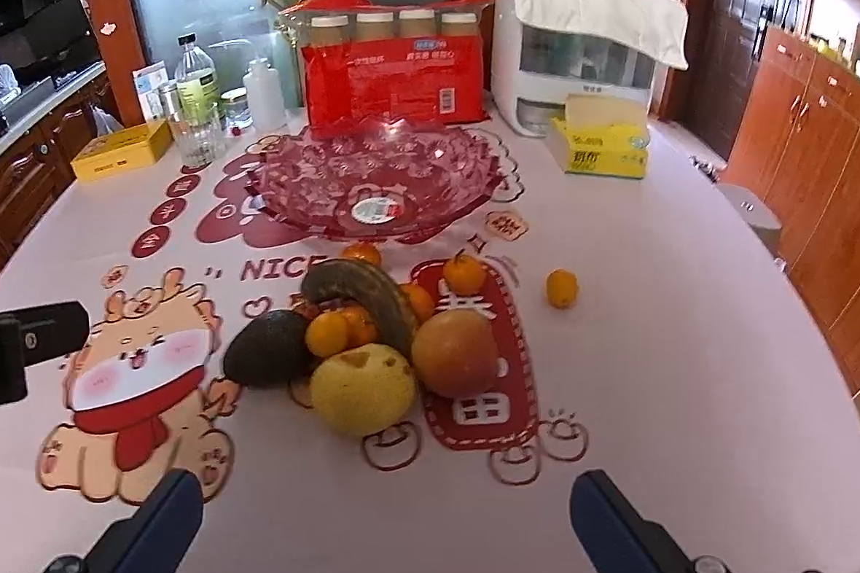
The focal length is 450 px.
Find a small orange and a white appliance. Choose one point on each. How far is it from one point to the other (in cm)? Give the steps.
Small orange: pixel (326, 337), depth ≈ 32.7 cm
White appliance: pixel (576, 28), depth ≈ 45.6 cm
Gap in the image plane ≈ 52.5 cm
Depth gap = 45.6 - 32.7 = 12.9 cm
Straight-line distance = sqrt(gap in the image plane^2 + depth gap^2) = sqrt(52.5^2 + 12.9^2) = 54.1 cm
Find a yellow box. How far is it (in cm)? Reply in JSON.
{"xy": [605, 149], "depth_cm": 52.5}
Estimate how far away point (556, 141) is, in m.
0.574
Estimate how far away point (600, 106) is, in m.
0.536
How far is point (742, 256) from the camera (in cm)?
45.2
